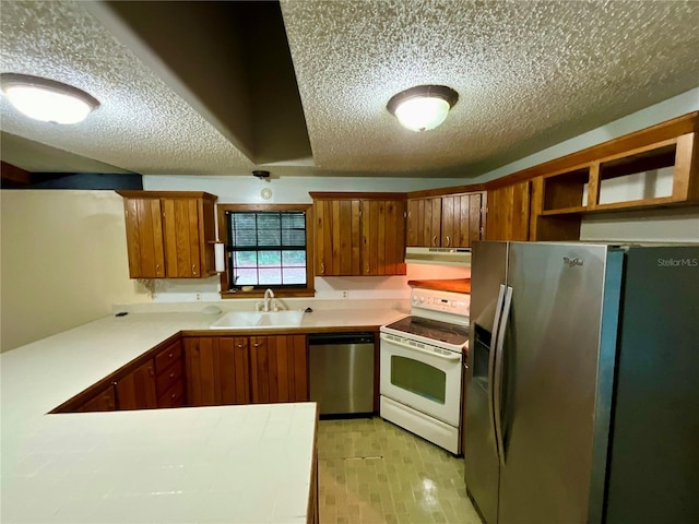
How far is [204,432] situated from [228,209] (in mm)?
2323

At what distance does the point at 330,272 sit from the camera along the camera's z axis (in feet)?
9.15

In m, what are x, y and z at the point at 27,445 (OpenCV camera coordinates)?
(-1.22, 0.70, 1.04)

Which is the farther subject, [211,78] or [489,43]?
[211,78]

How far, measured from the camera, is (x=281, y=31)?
2.19 metres

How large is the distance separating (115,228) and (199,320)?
134 centimetres

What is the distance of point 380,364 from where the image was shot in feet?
8.09

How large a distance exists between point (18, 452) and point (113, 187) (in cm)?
262

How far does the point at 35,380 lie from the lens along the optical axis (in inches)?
60.1

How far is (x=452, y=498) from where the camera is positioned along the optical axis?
1772 millimetres

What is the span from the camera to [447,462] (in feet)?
6.76

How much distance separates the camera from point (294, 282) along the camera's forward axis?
3096 millimetres

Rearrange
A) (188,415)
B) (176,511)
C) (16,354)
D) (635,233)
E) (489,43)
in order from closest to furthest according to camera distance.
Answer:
1. (176,511)
2. (489,43)
3. (188,415)
4. (635,233)
5. (16,354)

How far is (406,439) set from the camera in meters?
2.29

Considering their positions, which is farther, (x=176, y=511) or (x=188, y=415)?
(x=188, y=415)

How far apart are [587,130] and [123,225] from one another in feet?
13.3

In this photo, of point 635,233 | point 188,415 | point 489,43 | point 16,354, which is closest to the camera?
point 489,43

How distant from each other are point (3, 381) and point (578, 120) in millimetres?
3564

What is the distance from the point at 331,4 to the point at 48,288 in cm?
384

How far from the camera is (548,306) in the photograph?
3.59ft

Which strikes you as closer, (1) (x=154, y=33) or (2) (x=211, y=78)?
(1) (x=154, y=33)

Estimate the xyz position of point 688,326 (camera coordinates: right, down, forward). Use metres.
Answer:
(1.13, 0.22, 0.91)

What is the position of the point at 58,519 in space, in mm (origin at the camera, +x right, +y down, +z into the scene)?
(-809, 715, 756)
